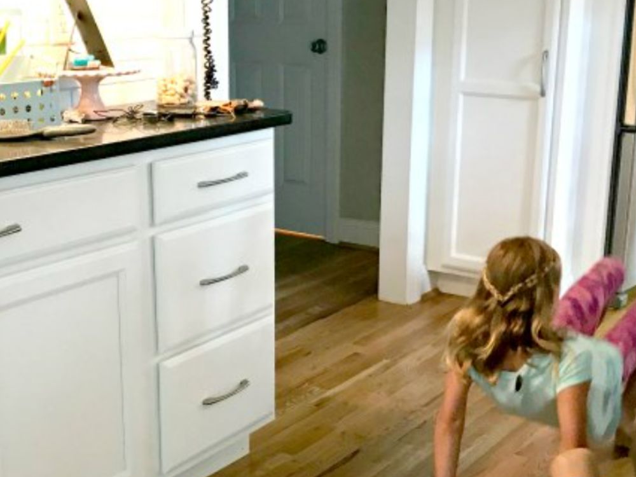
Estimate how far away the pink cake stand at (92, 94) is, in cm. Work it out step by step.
Endpoints: (60, 73), (138, 73)
Physical span ~ 19.2 cm
Apparent span = 138 - 60 = 78 px
Focal length ~ 970 px
Distance = focal length * physical span / apparent span = 970 * 19.2 / 78 = 238.8 cm
